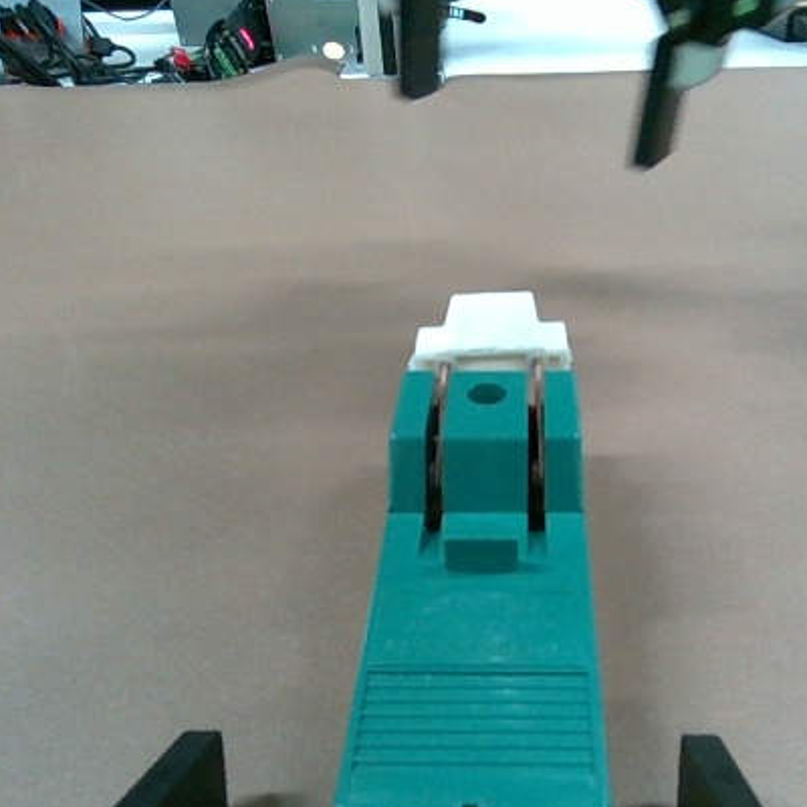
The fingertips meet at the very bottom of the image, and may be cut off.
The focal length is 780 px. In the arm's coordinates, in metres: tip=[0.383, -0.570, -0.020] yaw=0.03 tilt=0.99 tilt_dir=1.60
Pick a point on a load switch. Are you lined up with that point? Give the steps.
Load switch: pixel (477, 642)
Where the gripper would land if lowered vertically: (453, 782)
Error right in the picture ≈ 0.007 m
Error up in the picture ≈ 0.004 m
Picture right, in the arm's axes = (cos(yaw), sin(yaw)) = (cos(0.03), sin(0.03)) = (1.000, 0.030)
Picture up, in the arm's axes = (-sin(yaw), cos(yaw)) = (-0.030, 1.000)
Move = error right · picture right + error up · picture up = 0.007 · (1.000, 0.030) + 0.004 · (-0.030, 1.000) = (0.007, 0.004) m
Target = tip + move = (0.383, -0.570) + (0.007, 0.004) = (0.390, -0.566) m
Length of the move = √(0.007² + 0.004²) = 0.008 m
Lined up (within 0.02 m)? 0.008 < 0.02, so yes
